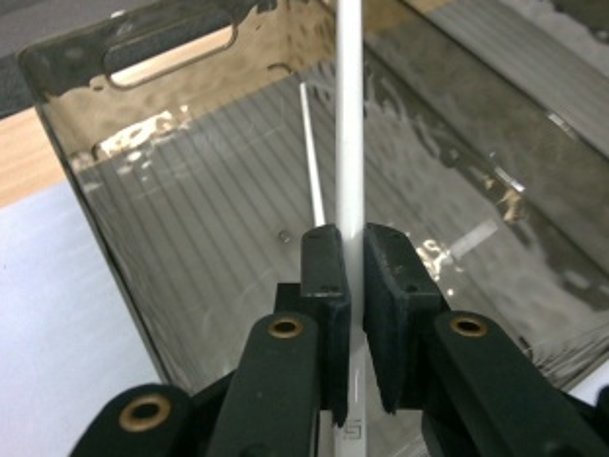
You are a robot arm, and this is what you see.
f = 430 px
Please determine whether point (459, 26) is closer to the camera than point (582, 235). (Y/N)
N.

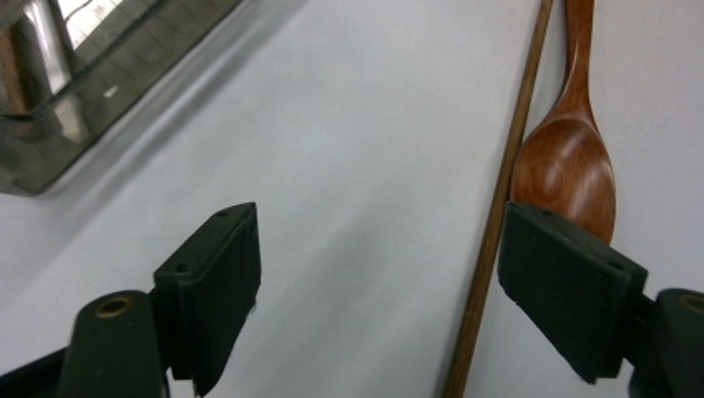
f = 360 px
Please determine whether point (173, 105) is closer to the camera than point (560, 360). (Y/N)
N.

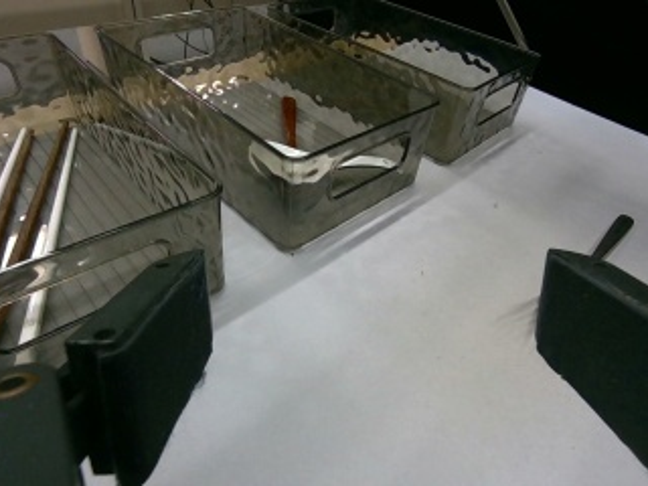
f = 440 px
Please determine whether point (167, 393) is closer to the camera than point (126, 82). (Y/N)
Y.

